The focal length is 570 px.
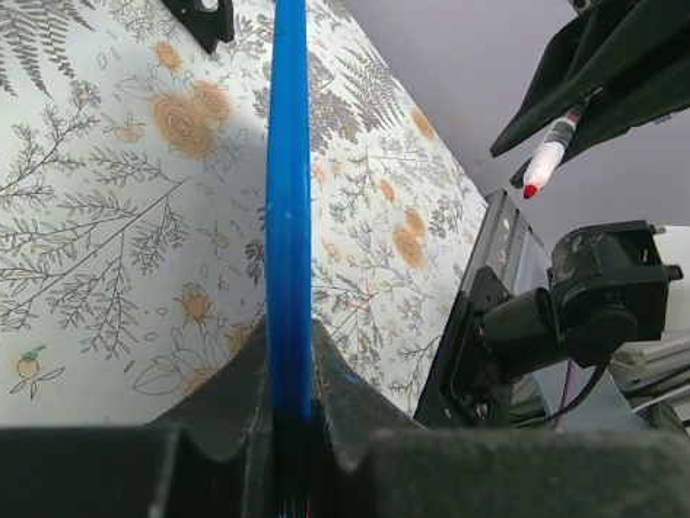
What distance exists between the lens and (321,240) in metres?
0.39

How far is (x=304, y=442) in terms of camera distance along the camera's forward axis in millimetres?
93

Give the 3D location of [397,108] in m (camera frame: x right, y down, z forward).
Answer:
(0.054, -0.158, 0.607)

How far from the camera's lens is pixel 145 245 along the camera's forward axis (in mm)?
273

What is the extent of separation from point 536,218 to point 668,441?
0.75 meters

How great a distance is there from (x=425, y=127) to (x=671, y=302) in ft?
1.06

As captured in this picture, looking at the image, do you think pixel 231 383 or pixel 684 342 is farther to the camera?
pixel 684 342

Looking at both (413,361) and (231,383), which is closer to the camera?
(231,383)

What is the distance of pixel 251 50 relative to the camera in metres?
0.44

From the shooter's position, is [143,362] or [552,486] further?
[143,362]

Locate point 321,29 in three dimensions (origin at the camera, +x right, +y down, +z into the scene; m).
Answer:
(-0.023, -0.222, 0.555)

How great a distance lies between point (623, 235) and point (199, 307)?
1.042 ft

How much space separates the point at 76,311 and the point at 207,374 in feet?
0.22

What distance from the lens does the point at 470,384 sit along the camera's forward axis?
444 mm

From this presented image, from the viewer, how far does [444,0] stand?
645mm

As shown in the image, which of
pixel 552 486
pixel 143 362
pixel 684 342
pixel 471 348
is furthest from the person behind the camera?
pixel 684 342

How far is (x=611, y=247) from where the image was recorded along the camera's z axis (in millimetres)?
426

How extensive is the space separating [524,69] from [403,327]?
38.6 centimetres

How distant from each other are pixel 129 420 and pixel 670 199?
0.66 meters

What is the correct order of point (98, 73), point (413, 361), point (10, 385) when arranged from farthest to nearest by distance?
point (413, 361), point (98, 73), point (10, 385)

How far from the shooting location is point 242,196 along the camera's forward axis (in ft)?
1.14

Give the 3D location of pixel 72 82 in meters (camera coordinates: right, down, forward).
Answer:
(-0.141, -0.091, 0.284)

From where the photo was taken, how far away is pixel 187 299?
0.913ft
